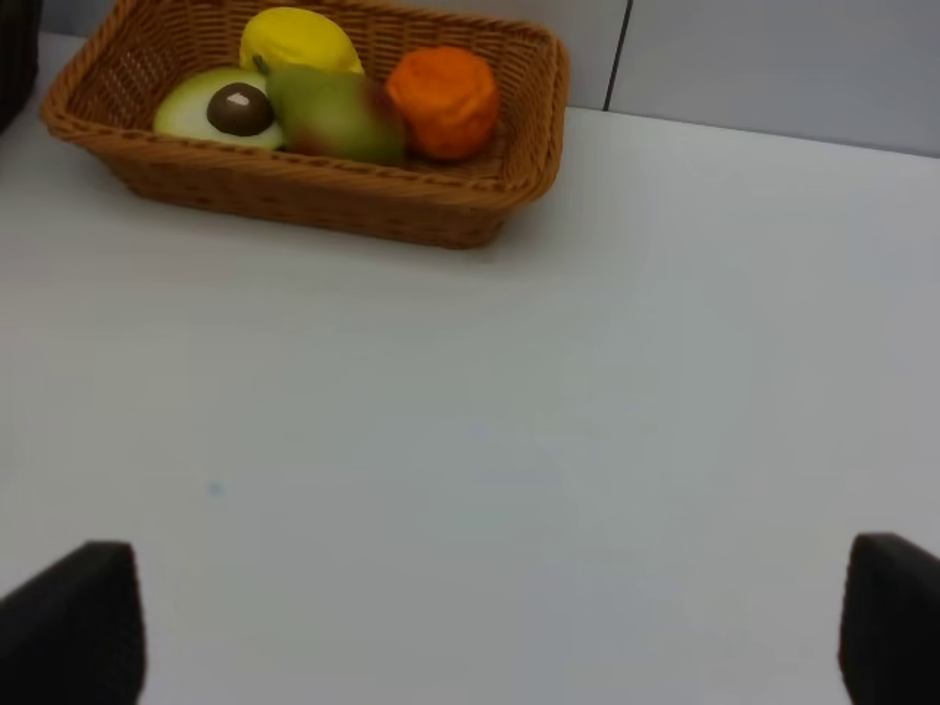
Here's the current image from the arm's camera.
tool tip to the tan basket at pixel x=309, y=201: 17.0 inches
